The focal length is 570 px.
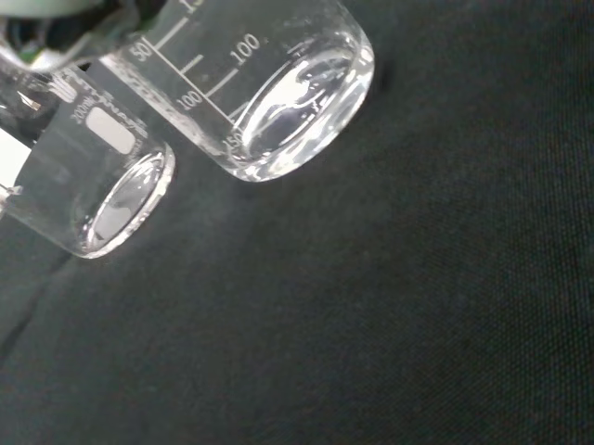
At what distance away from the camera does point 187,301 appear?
0.562 feet

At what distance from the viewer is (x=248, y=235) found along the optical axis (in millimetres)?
170

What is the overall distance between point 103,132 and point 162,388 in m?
0.115

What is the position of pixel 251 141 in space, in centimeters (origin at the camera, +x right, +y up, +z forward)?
(-1.4, 2.4, 16.9)

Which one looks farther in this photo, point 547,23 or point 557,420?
point 547,23

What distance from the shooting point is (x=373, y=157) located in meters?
0.150

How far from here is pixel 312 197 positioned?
0.520ft

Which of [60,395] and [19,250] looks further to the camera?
[19,250]

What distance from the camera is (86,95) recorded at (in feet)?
0.731

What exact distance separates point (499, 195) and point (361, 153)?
0.050m

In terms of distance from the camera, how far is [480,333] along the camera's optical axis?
0.097 metres

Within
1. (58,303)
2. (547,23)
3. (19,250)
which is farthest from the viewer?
(19,250)

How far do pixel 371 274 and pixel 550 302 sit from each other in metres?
0.040

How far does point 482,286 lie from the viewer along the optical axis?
0.103 m

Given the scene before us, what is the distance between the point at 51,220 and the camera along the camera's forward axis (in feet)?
0.781

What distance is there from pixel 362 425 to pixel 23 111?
0.569 ft

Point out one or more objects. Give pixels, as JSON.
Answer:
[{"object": "larger-looking beaker", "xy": [279, 103]}]

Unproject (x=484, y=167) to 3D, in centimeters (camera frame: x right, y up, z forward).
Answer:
(3.9, 1.2, 12.0)
